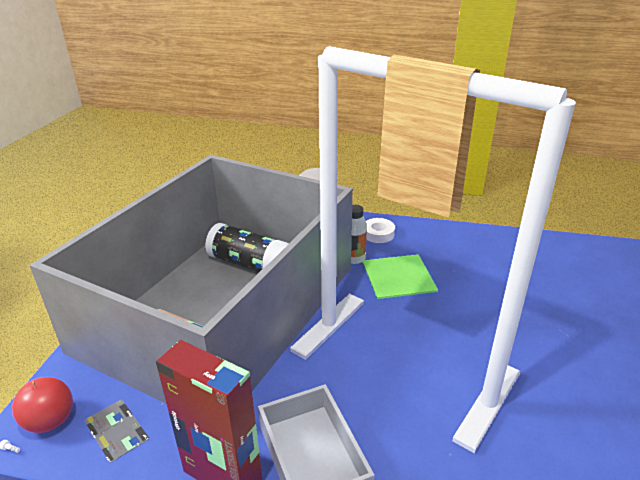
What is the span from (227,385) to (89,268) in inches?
15.92

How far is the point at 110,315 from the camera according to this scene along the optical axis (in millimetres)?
700

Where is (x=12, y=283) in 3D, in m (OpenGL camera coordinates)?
(-1.242, -0.176, -2.181)

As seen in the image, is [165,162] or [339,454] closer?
[339,454]

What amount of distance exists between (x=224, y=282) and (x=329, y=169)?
36.5cm

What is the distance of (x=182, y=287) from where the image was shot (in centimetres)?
96.1

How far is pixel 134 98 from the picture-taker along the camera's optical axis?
3.762 metres

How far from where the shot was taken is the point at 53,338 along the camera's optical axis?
1915 millimetres

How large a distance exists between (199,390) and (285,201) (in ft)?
1.644

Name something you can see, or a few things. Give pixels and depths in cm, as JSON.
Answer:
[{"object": "bottle", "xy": [242, 247], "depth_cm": 96.6}]

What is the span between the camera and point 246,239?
0.971 m

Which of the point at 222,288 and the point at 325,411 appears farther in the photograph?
the point at 222,288

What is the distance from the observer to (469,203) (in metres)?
2.676

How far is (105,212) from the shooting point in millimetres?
2642

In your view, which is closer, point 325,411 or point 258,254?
point 325,411

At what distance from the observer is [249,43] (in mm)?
3316

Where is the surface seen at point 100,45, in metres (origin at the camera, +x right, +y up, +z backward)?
(-1.468, 1.301, -3.612)

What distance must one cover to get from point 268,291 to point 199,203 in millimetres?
357
